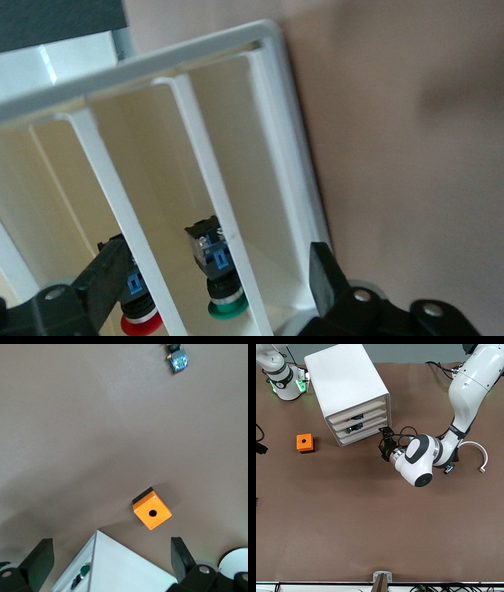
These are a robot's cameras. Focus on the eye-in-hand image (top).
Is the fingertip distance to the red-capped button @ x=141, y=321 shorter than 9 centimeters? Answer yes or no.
no
